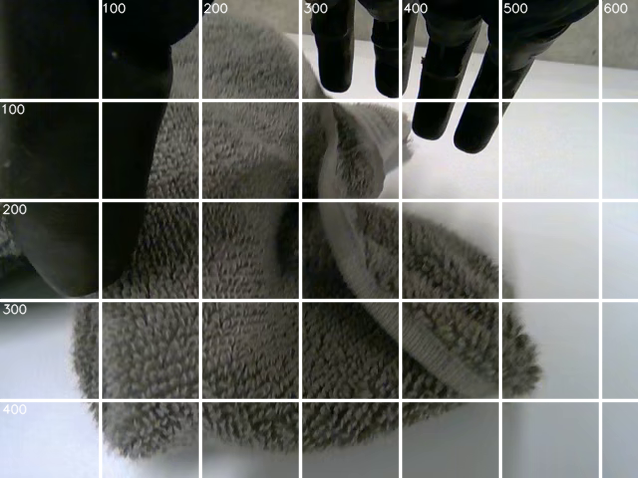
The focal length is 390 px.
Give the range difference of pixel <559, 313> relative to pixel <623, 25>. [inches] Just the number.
-12.9

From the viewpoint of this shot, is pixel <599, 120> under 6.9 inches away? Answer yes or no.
no

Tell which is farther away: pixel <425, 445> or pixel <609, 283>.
pixel <609, 283>

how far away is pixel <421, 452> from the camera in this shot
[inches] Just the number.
6.7

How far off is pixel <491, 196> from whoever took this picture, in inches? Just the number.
11.4

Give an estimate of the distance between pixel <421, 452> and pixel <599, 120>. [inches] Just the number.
14.7

